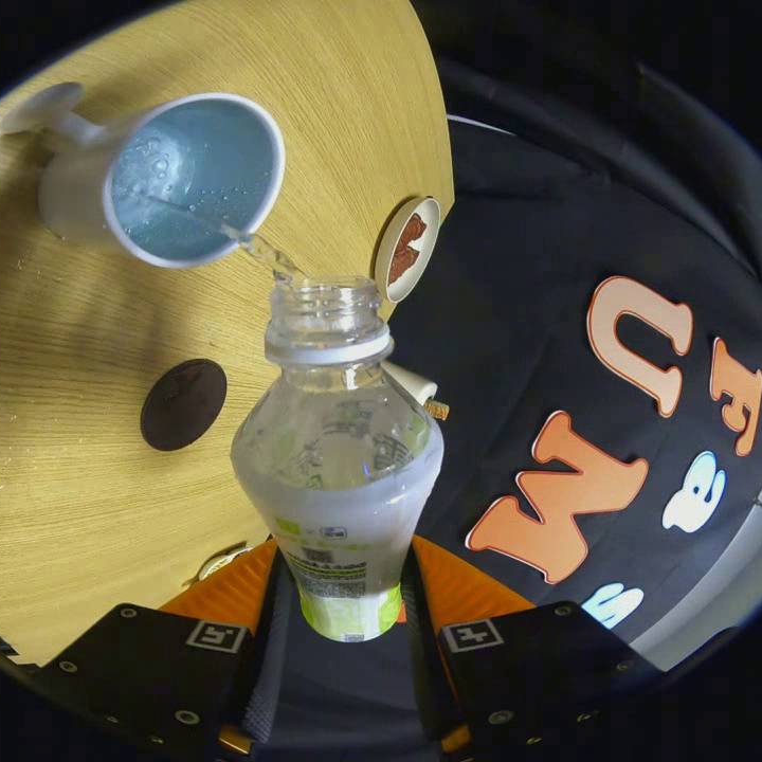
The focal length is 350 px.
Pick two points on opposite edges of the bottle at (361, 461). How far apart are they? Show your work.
Physical size: about 5.5 cm
Opposite edges: (238, 430), (434, 480)
Size in pixels = sqrt((434 - 238)^2 + (480 - 430)^2) = 202 px
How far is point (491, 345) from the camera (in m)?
0.653
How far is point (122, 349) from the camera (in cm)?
21.4
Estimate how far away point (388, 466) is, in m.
0.082
